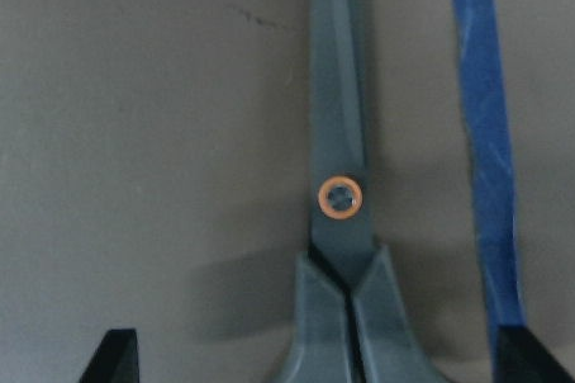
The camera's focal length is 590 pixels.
Calculate the tool-frame translation, excluding approach, that aligns the gripper with the scissors at pixel (357, 369). Give it in inches.

0.5 inches to the right, 0.2 inches down

Depth reading at the scissors at pixel (357, 369), in inches?

approx. 6.2 inches

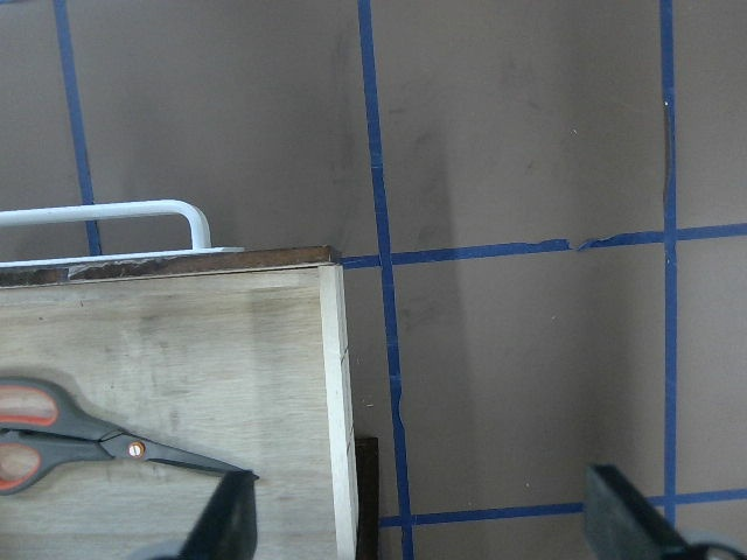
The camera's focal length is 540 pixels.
Depth reading at the scissors at pixel (48, 432), in inches?

approx. 13.7 inches

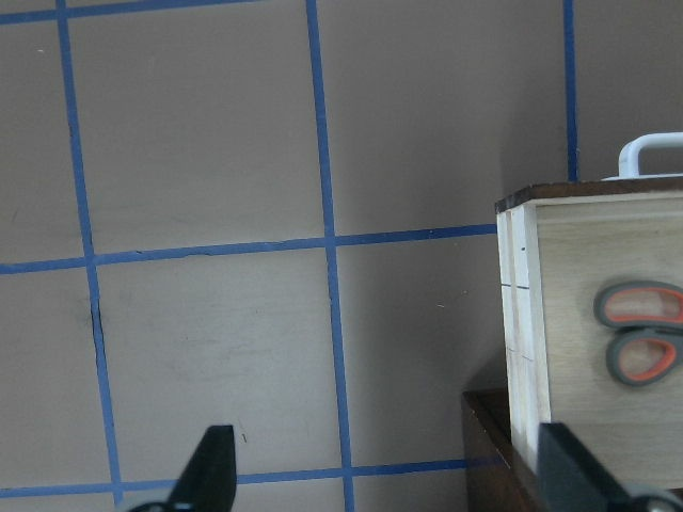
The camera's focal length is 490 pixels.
Depth reading at the scissors at pixel (641, 308), in inches?

approx. 14.8 inches

